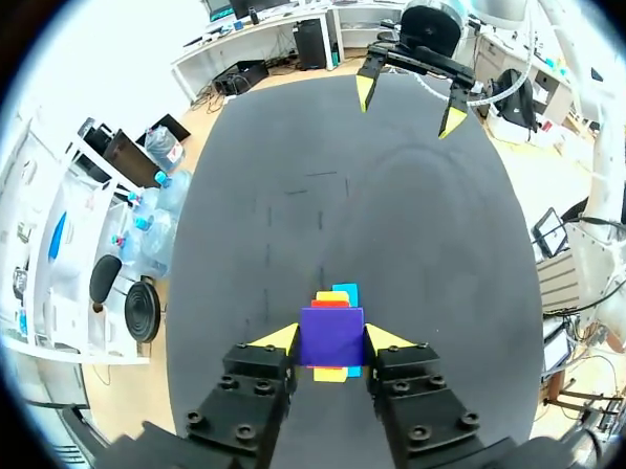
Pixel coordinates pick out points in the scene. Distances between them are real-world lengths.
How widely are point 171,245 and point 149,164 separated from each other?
961 millimetres

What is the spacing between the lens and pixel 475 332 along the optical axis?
230mm

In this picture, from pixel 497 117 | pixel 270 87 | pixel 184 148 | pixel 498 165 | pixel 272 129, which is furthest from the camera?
pixel 184 148

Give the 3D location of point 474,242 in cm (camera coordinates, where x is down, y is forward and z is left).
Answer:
(1.0, 27.9, -25.2)

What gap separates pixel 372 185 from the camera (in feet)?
1.147

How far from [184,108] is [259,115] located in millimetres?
2525

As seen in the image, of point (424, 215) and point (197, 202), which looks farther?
point (197, 202)

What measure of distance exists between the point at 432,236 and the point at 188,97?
10.079 ft

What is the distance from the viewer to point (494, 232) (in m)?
0.276

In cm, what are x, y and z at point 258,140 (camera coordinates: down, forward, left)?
(-20.7, 44.8, 12.3)

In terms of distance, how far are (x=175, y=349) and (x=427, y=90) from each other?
0.811 meters

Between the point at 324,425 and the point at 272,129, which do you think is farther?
the point at 272,129

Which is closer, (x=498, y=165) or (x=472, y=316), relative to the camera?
(x=472, y=316)

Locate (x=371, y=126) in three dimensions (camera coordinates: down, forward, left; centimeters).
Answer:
(-22.4, 40.3, -11.6)

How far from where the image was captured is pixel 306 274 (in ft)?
1.035

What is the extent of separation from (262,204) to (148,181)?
162.6 cm

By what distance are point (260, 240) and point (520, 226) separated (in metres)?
0.466

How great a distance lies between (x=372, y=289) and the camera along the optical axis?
0.289 metres

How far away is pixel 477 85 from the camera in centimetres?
109.5

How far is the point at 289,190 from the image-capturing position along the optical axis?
1.238 ft

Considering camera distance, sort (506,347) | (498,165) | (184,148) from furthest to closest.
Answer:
(184,148) → (498,165) → (506,347)

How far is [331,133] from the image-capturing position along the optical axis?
413 millimetres

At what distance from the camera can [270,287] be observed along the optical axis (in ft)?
1.046
